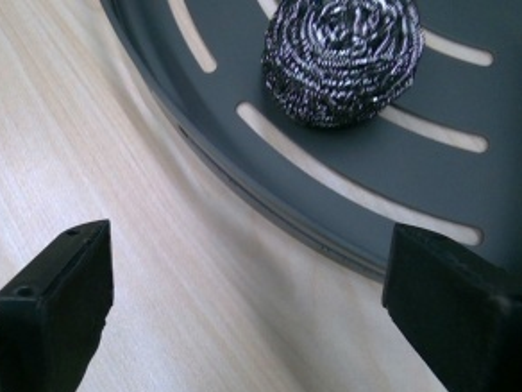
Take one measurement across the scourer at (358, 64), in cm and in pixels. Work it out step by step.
True size ≈ 5.6 cm
Edges: (263, 64), (415, 64)
Size in the image = 415 - 263 = 152 px
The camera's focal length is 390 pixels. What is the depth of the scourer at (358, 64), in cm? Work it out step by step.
Depth = focal length × true size / size in the image = 390 × 5.6 / 152 = 14.4 cm
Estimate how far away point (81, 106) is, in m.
0.189
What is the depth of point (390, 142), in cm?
17.1
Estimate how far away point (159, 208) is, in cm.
17.7
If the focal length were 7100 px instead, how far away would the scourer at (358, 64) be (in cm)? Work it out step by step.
Depth = focal length × true size / size in the image = 7100 × 5.6 / 152 = 261.6 cm
